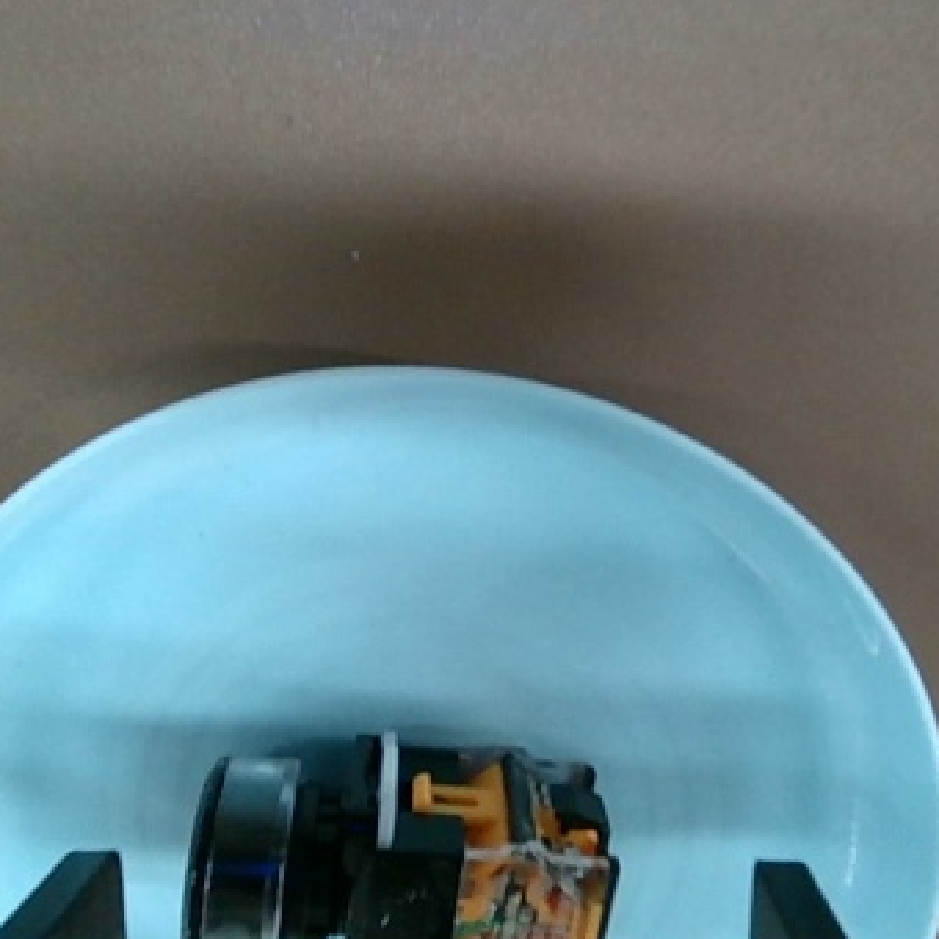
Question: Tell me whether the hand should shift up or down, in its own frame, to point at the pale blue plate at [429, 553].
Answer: up

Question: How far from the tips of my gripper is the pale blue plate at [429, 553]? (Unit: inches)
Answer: 2.1 inches

